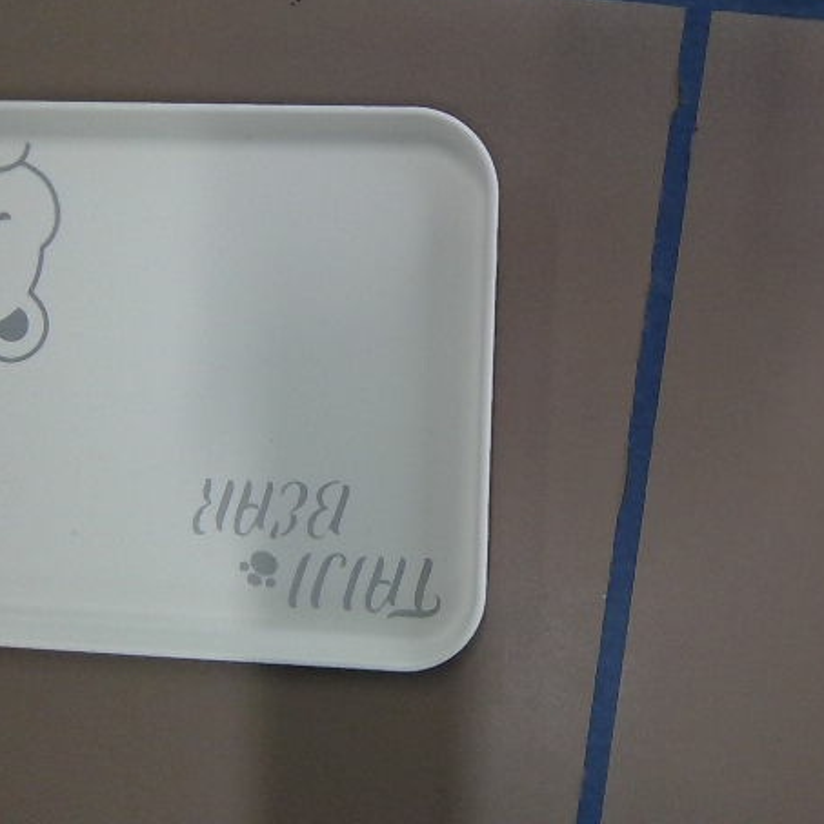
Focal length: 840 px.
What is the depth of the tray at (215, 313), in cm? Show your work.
Physical span ≈ 22.4 cm
Opposite edges: (209, 658), (218, 107)
Apparent span = sqrt((218 - 209)^2 + (658 - 107)^2) = 551 px
Depth = focal length * physical span / apparent span = 840 * 22.4 / 551 = 34.1 cm
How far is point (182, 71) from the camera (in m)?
0.340
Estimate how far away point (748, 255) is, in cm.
33.1
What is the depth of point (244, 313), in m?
0.343
